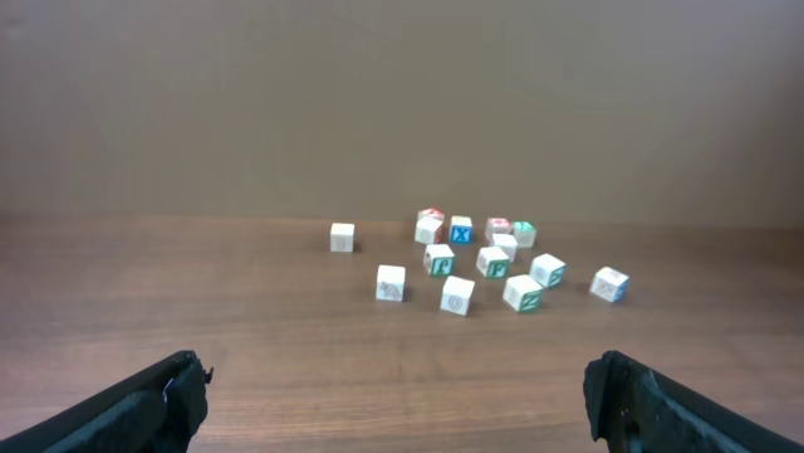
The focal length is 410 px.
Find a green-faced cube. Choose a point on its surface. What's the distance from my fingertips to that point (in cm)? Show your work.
Where the fingertips would meet: at (399, 372), depth ≈ 9.5 cm
Green-faced cube: at (548, 266), depth ≈ 52.8 cm
Forward = object depth - fingertip depth = 52.8 - 9.5 = 43.3 cm
Right of the fingertips ≈ 18.8 cm
Down from the fingertips ≈ 1.6 cm
Total distance = √(forward² + right² + down²) = √(43.3² + 18.8² + 1.6²) = 47.2 cm
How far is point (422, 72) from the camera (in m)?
0.575
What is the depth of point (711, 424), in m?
0.063
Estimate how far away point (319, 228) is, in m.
0.625
